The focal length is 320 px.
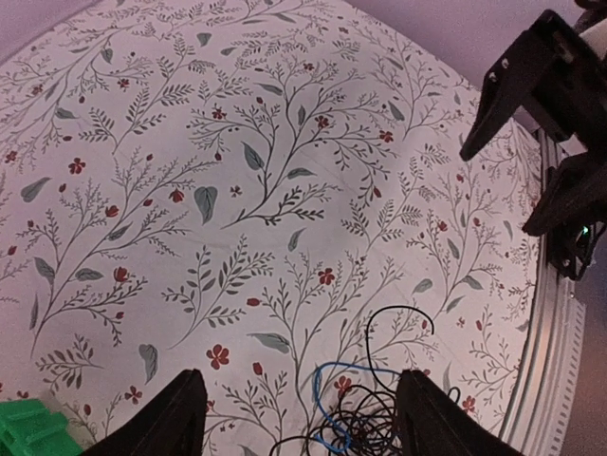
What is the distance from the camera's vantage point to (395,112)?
36.6 centimetres

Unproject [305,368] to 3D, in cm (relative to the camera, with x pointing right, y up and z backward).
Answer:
(0.4, -10.6, -22.2)

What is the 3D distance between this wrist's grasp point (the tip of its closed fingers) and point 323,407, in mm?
147

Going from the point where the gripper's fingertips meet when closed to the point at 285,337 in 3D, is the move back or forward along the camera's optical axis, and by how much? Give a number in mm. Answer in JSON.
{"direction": "forward", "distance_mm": 134}

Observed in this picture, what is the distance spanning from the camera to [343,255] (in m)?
0.268

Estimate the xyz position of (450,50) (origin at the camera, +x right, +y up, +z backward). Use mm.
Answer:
(274, 316, -492)

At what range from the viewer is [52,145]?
23.4 centimetres

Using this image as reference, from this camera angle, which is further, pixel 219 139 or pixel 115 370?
pixel 219 139

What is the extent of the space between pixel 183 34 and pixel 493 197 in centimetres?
43.5

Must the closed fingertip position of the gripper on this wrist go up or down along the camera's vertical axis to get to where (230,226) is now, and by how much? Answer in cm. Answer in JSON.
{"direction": "up", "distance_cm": 4.9}

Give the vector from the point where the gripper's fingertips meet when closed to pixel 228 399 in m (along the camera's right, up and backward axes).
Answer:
(-0.051, -0.070, -0.105)

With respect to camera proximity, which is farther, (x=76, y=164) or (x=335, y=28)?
(x=335, y=28)

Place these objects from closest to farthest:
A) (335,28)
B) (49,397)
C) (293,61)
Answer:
(49,397)
(293,61)
(335,28)

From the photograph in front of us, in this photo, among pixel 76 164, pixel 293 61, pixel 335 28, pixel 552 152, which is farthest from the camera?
pixel 552 152

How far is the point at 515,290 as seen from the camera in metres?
0.308

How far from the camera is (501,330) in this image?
282 millimetres

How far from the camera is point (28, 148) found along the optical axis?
22.5 cm

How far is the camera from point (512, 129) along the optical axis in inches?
17.65

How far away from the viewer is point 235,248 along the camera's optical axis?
0.807 feet

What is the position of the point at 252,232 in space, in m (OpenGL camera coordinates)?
(-0.038, -0.007, -0.255)

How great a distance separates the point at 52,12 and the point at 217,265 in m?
0.440

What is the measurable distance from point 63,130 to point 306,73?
0.272 m

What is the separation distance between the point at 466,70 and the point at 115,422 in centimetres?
69.1

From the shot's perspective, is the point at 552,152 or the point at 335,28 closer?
the point at 335,28

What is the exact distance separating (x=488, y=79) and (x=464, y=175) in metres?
0.207

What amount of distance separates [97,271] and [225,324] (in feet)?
0.346

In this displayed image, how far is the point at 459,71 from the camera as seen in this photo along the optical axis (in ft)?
1.671
